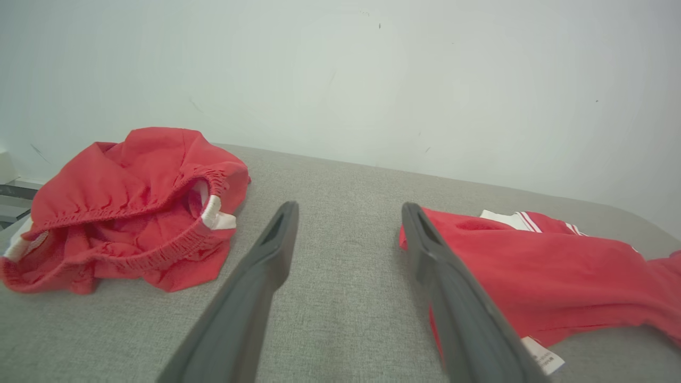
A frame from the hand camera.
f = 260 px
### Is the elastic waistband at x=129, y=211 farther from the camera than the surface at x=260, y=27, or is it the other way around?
surface at x=260, y=27

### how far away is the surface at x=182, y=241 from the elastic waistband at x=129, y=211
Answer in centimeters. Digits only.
8.4

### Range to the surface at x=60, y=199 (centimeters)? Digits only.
21.6

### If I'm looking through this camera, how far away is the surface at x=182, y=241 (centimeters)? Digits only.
18.2

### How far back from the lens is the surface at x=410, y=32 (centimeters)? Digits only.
53.7

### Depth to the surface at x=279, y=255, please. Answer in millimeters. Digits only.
82

